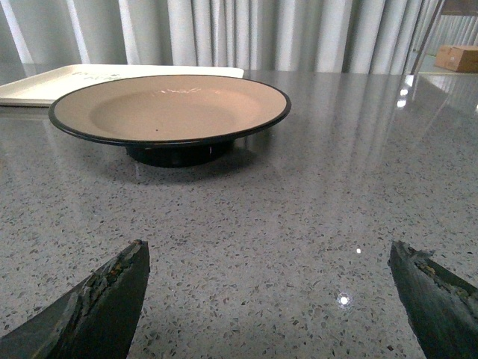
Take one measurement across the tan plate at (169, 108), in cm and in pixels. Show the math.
Physical span ~ 17.8 cm
Opposite edges: (51, 121), (279, 121)
Span in pixels = 279 - 51 = 228 px
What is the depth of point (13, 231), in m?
0.193
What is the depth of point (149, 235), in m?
0.191
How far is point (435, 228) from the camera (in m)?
0.201
